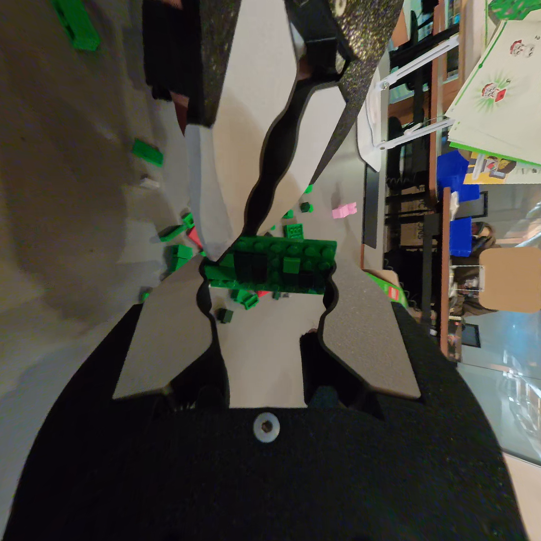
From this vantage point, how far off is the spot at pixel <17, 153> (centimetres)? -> about 9.6 cm
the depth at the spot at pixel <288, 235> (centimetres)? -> about 24.8 cm
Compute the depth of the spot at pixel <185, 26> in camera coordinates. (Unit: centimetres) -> about 6.3 cm
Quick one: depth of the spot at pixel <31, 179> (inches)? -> about 3.9 in
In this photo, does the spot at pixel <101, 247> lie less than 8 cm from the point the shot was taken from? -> nope
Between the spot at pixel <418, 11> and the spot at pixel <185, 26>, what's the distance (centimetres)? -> about 376.9 cm
